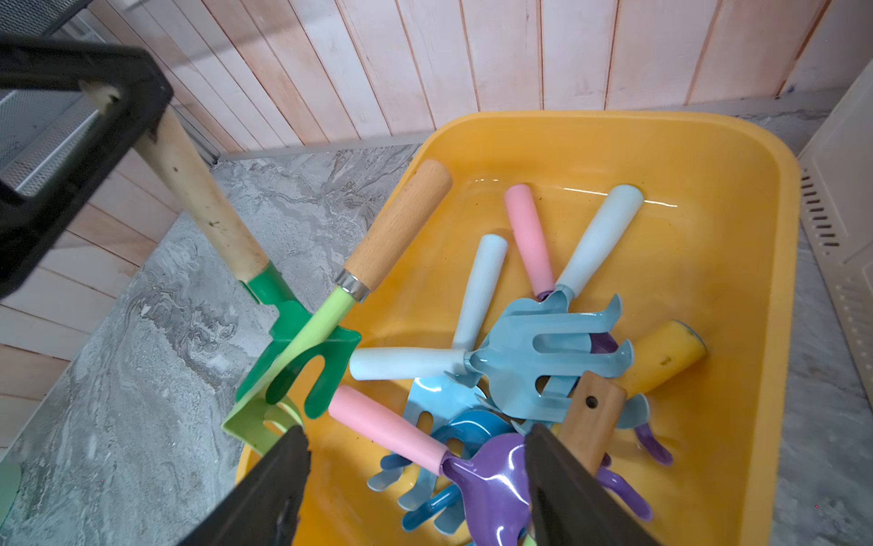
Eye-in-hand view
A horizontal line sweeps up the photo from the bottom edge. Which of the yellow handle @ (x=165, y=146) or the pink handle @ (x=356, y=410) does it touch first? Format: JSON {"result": "the pink handle"}
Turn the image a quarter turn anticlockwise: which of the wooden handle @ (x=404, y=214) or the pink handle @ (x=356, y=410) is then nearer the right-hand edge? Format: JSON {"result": "the pink handle"}
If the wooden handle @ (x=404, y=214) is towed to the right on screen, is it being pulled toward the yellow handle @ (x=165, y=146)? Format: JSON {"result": "no"}
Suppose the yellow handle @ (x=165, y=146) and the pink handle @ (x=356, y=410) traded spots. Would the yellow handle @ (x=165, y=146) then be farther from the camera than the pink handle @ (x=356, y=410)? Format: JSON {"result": "yes"}
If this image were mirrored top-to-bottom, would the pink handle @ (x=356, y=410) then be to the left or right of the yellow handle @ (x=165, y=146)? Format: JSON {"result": "right"}
